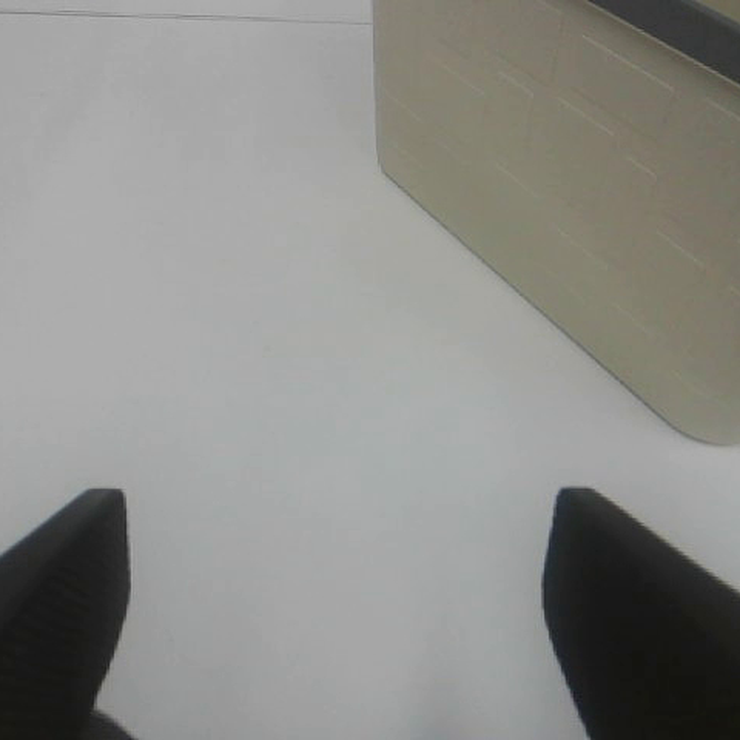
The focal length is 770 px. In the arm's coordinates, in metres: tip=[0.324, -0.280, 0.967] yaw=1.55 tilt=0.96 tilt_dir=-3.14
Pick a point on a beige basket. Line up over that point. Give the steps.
Beige basket: at (646, 196)
Where the gripper would land: below the image
Error right in the image: about 0.139 m
Error up in the image: about 0.204 m
Image right, in the arm's axes = (cos(yaw), sin(yaw)) = (cos(1.55), sin(1.55)) = (0.021, 1.000)
Image up, in the arm's axes = (-sin(yaw), cos(yaw)) = (-1.000, 0.021)
Move = error right * image right + error up * image up = 0.139 * (0.021, 1.000) + 0.204 * (-1.000, 0.021) = (-0.201, 0.143) m
New position = tip + move = (0.324, -0.280) + (-0.201, 0.143) = (0.123, -0.137) m
Distance to move = sqrt((-0.201)^2 + 0.143^2) = 0.247 m
Lined up before moving (within 0.02 m)? 0.247 >= 0.02, so no
